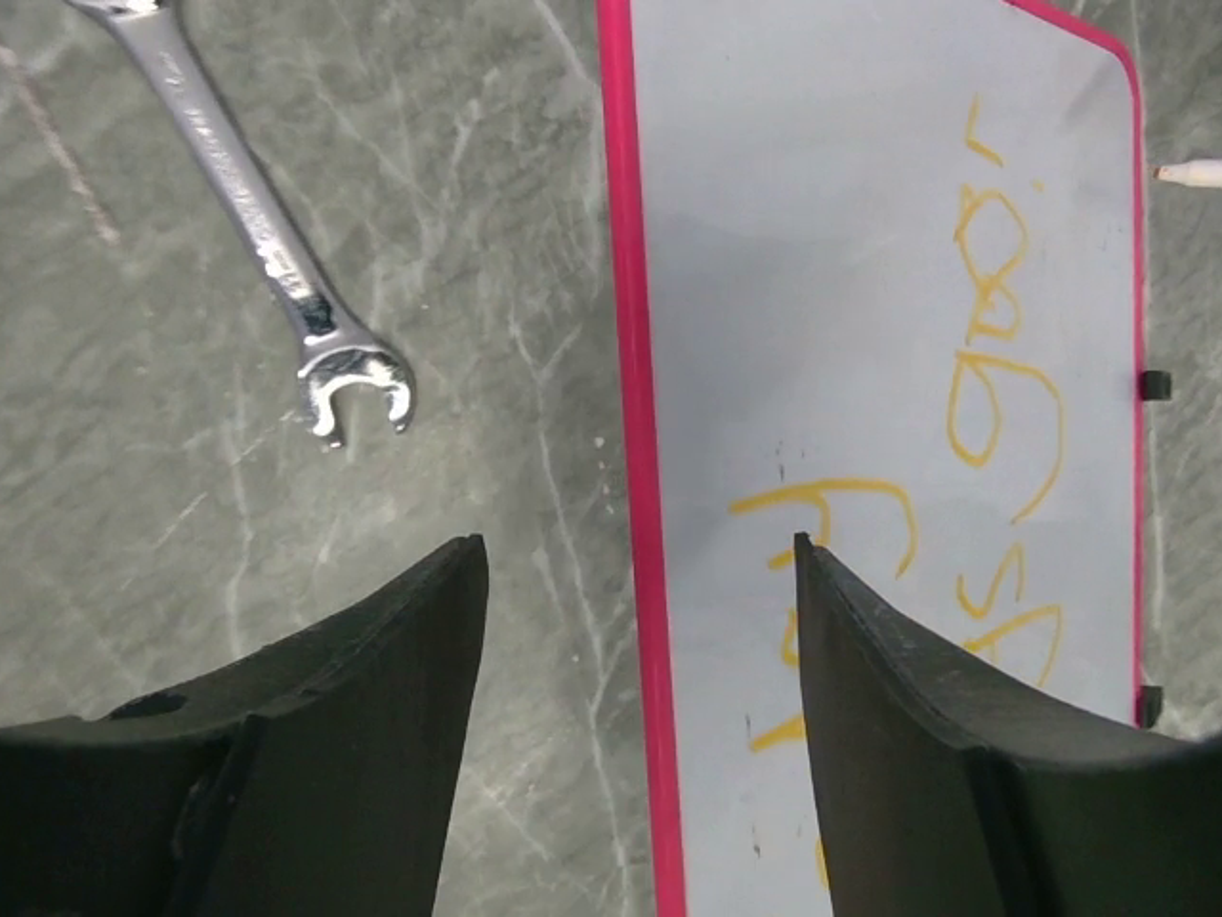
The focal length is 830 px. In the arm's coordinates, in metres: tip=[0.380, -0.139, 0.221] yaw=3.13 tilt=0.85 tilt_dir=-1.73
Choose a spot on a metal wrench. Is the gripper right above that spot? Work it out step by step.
Metal wrench: at (342, 352)
Going straight down, the gripper lands at: (582, 479)
Error right in the picture: about -0.096 m
Error up in the picture: about 0.052 m
Picture right, in the arm's axes = (cos(yaw), sin(yaw)) = (cos(3.13), sin(3.13)) = (-1.000, 0.012)
Picture up, in the arm's axes = (-sin(yaw), cos(yaw)) = (-0.012, -1.000)
Move = error right * picture right + error up * picture up = -0.096 * (-1.000, 0.012) + 0.052 * (-0.012, -1.000) = (0.095, -0.053) m
New position = tip + move = (0.380, -0.139) + (0.095, -0.053) = (0.475, -0.192) m
Length of the move = sqrt(0.095^2 + (-0.053)^2) = 0.109 m
Lined up (within 0.02 m)? 0.109 >= 0.02, so no
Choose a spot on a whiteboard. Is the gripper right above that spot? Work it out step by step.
Whiteboard: at (877, 148)
Going straight down, the gripper lands at: (582, 479)
Error right in the picture: about 0.080 m
Error up in the picture: about 0.108 m
Picture right, in the arm's axes = (cos(yaw), sin(yaw)) = (cos(3.13), sin(3.13)) = (-1.000, 0.012)
Picture up, in the arm's axes = (-sin(yaw), cos(yaw)) = (-0.012, -1.000)
Move = error right * picture right + error up * picture up = 0.080 * (-1.000, 0.012) + 0.108 * (-0.012, -1.000) = (-0.081, -0.107) m
New position = tip + move = (0.380, -0.139) + (-0.081, -0.107) = (0.299, -0.246) m
Length of the move = sqrt((-0.081)^2 + (-0.107)^2) = 0.134 m
Lined up (within 0.02 m)? 0.134 >= 0.02, so no
